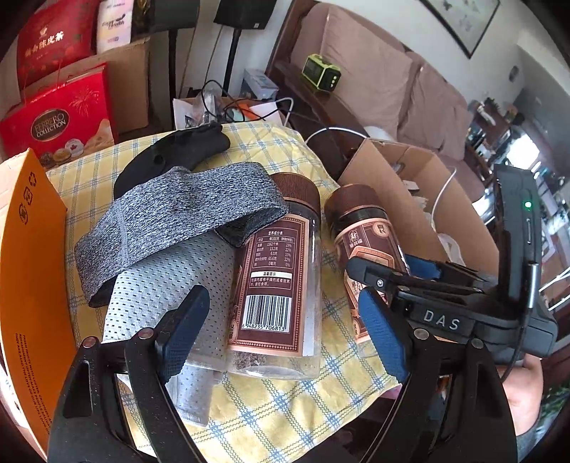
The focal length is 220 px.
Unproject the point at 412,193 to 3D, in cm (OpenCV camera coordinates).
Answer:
(26.7, -7.4, 39.7)

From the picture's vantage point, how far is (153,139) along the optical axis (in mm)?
246

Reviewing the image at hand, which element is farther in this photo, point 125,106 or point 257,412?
point 125,106

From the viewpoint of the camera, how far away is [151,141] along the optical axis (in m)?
0.243

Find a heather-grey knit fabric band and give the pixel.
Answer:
(178,217)

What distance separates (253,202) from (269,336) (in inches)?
3.10

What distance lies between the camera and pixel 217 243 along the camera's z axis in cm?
14.9

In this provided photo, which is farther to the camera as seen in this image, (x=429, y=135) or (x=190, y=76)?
(x=429, y=135)

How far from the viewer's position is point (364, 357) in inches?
6.97

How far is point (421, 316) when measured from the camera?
0.290ft

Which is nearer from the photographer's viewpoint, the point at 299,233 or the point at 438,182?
the point at 299,233

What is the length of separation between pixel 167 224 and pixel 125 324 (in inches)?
2.36

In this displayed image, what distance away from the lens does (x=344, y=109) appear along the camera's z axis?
531 mm

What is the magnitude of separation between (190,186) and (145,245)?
0.046 metres

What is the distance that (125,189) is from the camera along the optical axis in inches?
6.79

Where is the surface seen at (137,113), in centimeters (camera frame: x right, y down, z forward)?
(-40.4, -32.0, 44.8)

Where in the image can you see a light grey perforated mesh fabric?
(167,281)

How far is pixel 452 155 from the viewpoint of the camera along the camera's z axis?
130.2 cm

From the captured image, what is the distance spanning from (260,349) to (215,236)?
8.3 centimetres
